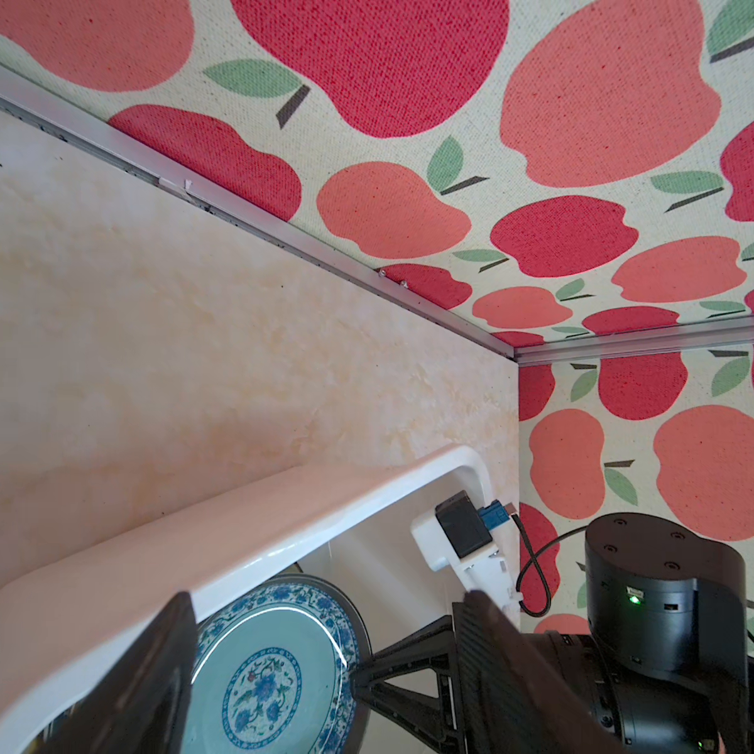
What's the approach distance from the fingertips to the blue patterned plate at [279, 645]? 10.7 cm
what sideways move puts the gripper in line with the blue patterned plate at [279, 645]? 3.4 cm left
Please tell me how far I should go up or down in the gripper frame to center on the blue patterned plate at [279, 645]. 18.6 cm down
